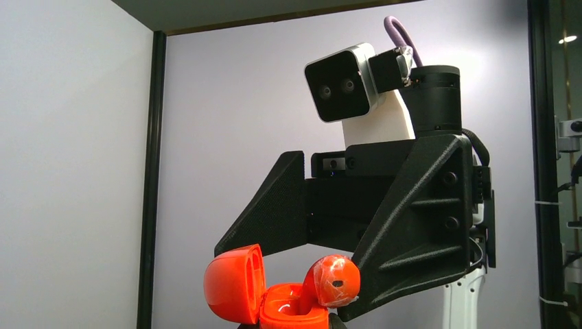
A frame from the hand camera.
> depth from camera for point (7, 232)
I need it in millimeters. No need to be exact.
557 millimetres
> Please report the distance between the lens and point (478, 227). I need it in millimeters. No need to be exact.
462 millimetres
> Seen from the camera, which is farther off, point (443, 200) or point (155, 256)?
point (155, 256)
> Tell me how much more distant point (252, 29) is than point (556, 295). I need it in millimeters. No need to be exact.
264 millimetres
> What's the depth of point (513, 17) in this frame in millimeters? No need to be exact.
696 millimetres
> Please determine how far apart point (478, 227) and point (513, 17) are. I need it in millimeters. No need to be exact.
555 millimetres
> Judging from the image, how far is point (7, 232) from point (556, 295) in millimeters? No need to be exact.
1095 millimetres
